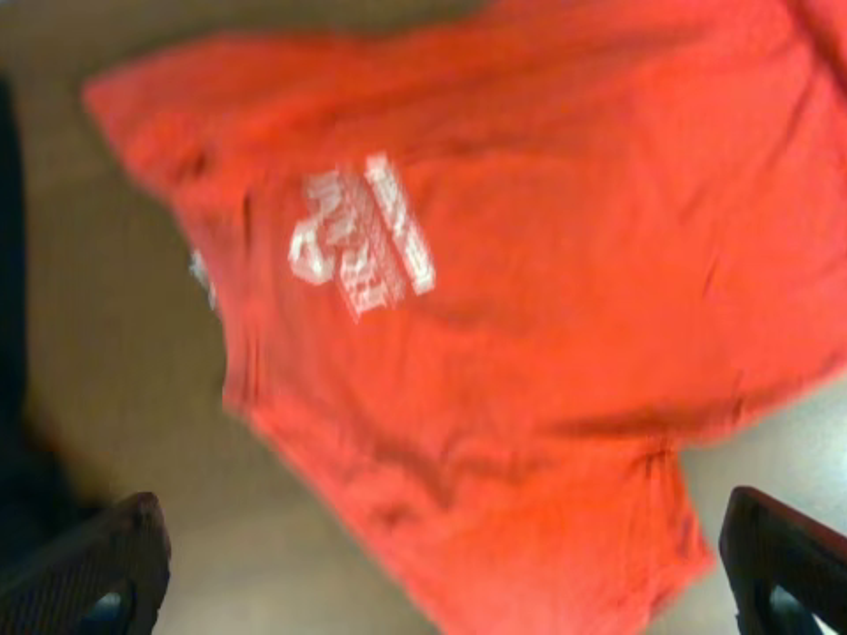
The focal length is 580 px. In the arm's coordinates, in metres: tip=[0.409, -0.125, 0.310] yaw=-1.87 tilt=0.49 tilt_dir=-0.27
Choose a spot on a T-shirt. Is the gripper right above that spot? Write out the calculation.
T-shirt: at (567, 219)
Spot straight below the gripper: (454, 382)
Offset right in the picture: about 0.081 m
Offset up in the picture: about 0.118 m
Picture right, in the arm's axes = (cos(yaw), sin(yaw)) = (cos(-1.87), sin(-1.87)) = (-0.295, -0.956)
Picture up, in the arm's axes = (-sin(yaw), cos(yaw)) = (0.956, -0.295)
Move = offset right * picture right + offset up * picture up = 0.081 * (-0.295, -0.956) + 0.118 * (0.956, -0.295) = (0.089, -0.112) m
Target = tip + move = (0.409, -0.125) + (0.089, -0.112) = (0.498, -0.237) m
Length of the move = sqrt(0.089^2 + (-0.112)^2) = 0.143 m
Lined up (within 0.02 m)? 0.143 >= 0.02, so no
